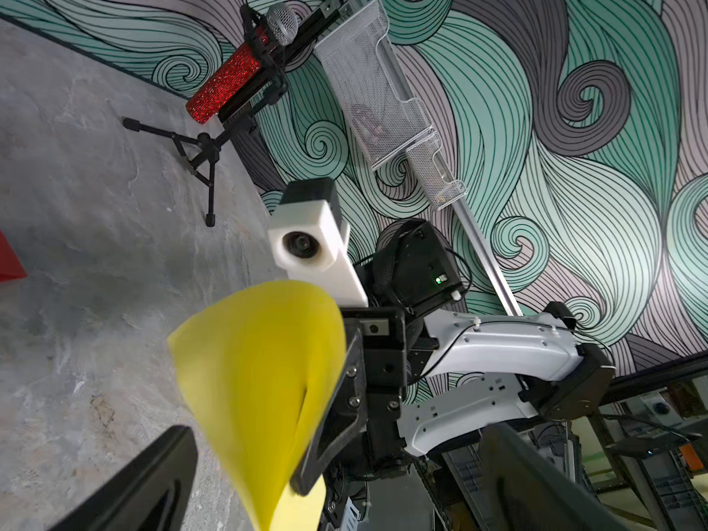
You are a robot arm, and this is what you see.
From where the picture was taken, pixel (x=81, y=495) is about 0.231 meters away.
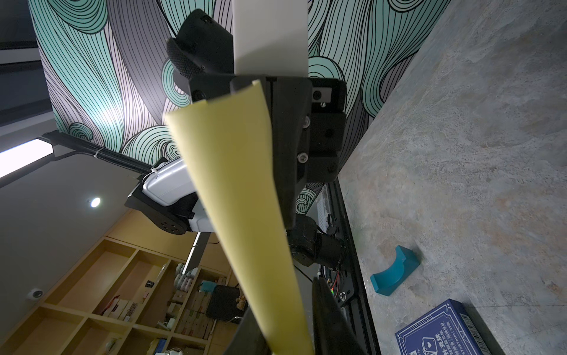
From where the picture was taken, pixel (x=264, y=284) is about 0.062 meters away.
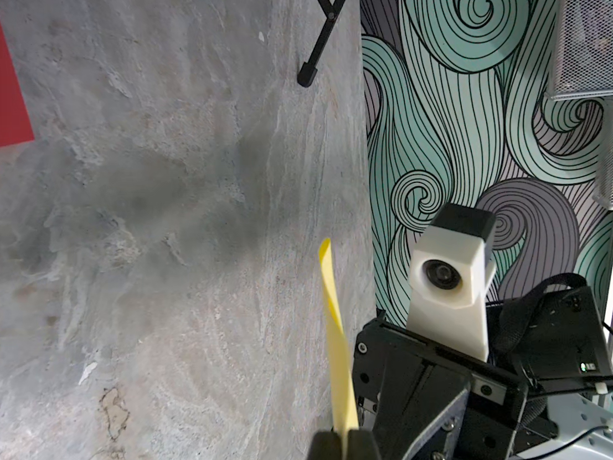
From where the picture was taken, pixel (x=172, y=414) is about 0.254 meters away.
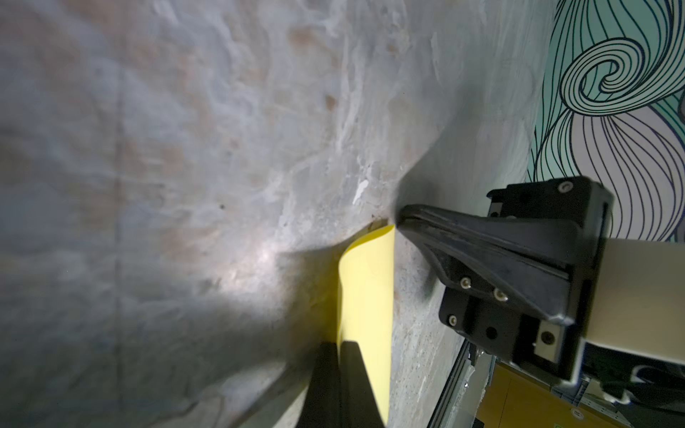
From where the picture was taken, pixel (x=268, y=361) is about 0.077 meters away.
